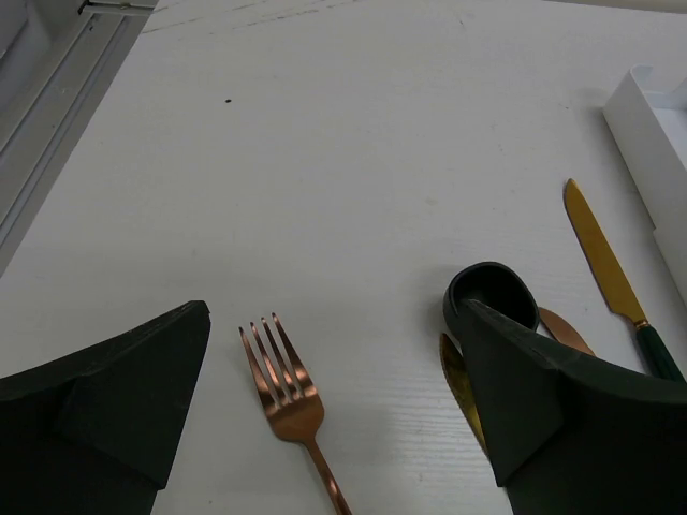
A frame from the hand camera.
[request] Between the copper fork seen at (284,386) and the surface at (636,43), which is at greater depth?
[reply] the surface at (636,43)
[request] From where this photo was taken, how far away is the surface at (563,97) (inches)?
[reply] 14.0 inches
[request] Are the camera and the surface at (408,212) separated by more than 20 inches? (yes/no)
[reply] no
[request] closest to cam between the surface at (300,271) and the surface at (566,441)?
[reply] the surface at (566,441)
